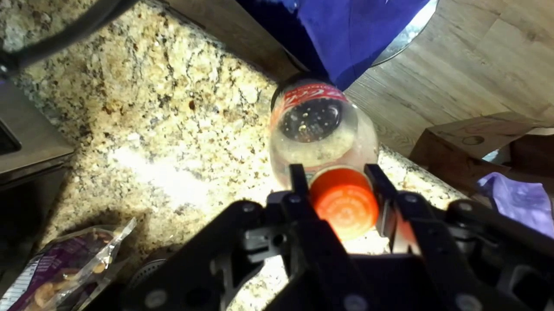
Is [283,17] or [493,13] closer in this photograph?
[283,17]

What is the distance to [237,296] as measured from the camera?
1.364 ft

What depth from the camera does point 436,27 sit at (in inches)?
43.78

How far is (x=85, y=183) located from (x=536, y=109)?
1.402 meters

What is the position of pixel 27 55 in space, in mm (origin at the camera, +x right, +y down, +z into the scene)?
(-283, -114, 357)

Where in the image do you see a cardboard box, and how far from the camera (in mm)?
(471, 133), 981 mm

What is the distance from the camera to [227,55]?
0.345 meters

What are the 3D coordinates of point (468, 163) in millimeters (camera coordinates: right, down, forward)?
(568, 20, 955)

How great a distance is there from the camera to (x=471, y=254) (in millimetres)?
120

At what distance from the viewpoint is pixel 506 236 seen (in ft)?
0.341

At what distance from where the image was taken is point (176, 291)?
81 mm

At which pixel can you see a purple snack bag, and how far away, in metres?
(65, 268), 0.329 metres

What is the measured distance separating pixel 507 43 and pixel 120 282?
133.7 cm

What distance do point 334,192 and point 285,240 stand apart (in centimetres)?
3.3

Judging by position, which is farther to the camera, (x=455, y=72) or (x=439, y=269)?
(x=455, y=72)

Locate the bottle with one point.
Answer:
[320,129]

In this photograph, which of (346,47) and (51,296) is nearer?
(51,296)

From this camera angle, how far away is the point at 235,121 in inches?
14.17

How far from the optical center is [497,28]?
1.094 m

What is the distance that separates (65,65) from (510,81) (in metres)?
1.325
